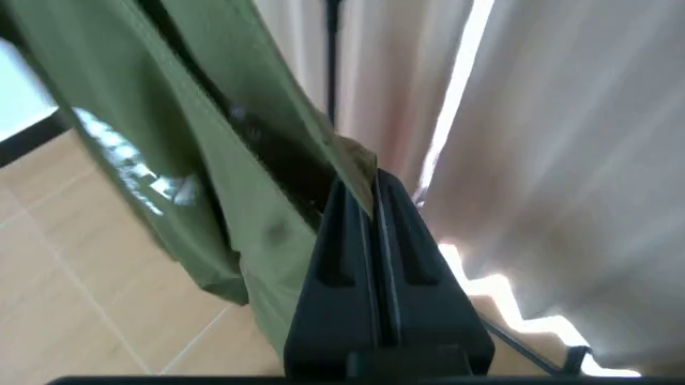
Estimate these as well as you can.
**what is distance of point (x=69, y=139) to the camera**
135.8 cm

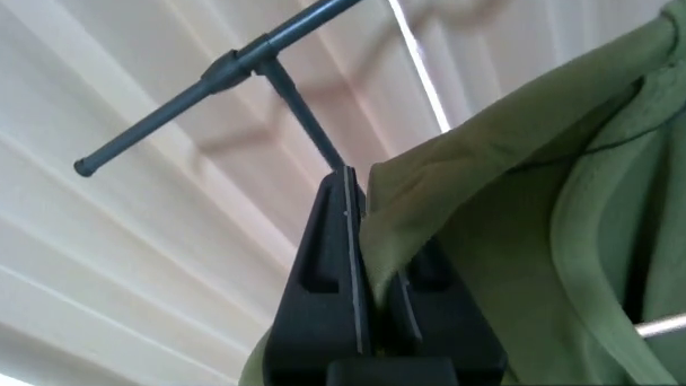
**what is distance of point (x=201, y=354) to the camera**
116.1 cm

